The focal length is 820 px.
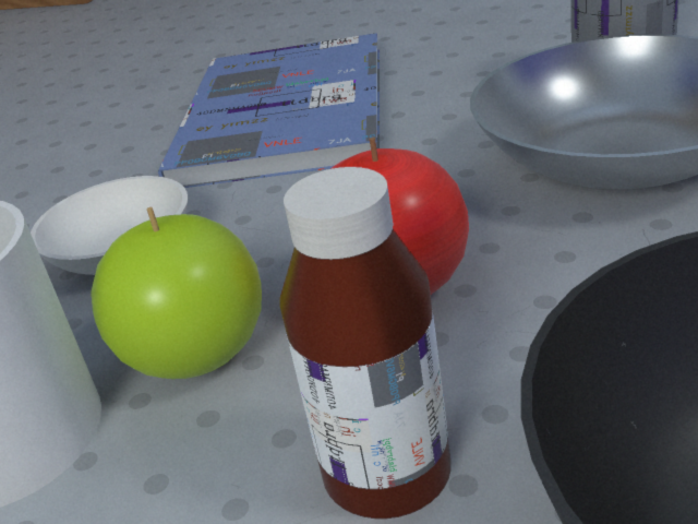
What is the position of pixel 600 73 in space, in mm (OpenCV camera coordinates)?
(150, -112, 500)

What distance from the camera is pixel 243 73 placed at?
0.629 m

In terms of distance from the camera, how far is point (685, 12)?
0.625 m

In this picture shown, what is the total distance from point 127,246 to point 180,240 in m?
0.023

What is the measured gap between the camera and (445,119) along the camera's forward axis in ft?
1.756

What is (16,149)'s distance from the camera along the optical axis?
0.616 meters

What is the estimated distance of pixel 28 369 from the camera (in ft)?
0.966

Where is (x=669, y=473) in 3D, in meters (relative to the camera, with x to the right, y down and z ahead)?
(0.101, 0.067, 0.266)

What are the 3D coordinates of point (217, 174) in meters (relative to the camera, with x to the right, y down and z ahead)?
(-0.082, -0.055, 0.508)

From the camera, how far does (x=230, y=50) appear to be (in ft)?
2.397

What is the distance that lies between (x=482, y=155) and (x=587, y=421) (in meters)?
0.253

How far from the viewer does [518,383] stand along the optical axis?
12.67 inches

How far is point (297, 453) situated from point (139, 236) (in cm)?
10.8

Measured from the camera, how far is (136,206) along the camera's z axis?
0.478 metres

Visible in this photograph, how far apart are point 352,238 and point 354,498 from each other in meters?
0.098

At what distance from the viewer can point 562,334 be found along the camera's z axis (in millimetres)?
258

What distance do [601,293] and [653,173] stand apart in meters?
0.139
